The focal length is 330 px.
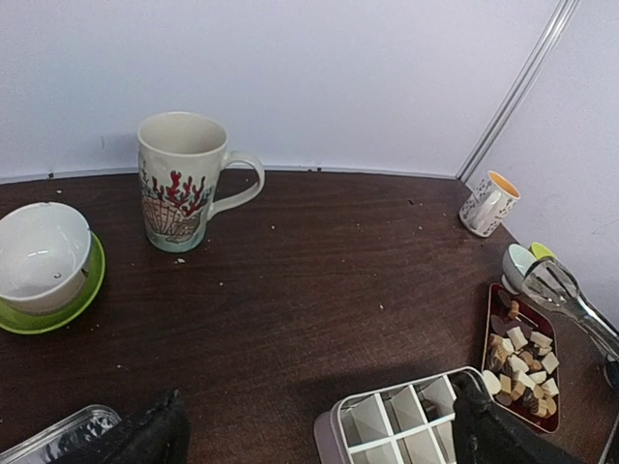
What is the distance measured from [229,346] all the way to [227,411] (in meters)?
0.066

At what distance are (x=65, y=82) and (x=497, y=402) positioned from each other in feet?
2.268

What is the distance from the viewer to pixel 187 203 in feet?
0.993

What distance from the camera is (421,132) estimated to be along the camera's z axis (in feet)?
2.231

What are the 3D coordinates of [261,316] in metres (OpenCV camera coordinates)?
(-0.060, 0.080, 0.338)

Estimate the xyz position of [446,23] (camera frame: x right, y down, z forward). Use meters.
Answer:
(0.241, -0.409, 0.485)

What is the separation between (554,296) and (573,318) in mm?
39

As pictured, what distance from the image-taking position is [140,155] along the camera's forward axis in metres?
0.265

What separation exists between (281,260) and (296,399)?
0.579 ft

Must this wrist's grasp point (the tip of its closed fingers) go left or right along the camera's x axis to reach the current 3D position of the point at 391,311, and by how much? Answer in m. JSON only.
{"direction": "right", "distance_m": 0.093}

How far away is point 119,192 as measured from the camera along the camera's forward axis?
38.5cm

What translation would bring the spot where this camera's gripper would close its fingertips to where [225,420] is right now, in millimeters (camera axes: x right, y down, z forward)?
(-81, 103, 154)

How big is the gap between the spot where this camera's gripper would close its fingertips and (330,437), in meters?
0.175

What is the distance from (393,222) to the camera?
554 millimetres

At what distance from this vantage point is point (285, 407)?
0.275 metres

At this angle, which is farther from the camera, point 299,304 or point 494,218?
point 494,218

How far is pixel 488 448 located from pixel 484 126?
878mm

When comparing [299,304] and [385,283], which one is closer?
[299,304]

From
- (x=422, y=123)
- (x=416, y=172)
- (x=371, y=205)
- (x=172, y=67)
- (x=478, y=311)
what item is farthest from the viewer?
(x=416, y=172)

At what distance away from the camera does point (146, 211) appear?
1.028ft

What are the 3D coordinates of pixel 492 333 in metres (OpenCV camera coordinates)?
(0.257, 0.134, 0.420)

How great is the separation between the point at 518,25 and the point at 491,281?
59.3cm

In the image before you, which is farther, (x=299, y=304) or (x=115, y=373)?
(x=299, y=304)

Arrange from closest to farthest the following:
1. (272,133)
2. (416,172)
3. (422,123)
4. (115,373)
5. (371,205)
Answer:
(115,373) < (272,133) < (371,205) < (422,123) < (416,172)

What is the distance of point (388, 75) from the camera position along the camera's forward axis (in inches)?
20.94

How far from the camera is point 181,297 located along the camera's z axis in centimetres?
31.9

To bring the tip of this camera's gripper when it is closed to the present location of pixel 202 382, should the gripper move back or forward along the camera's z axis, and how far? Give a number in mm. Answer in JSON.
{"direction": "forward", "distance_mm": 172}
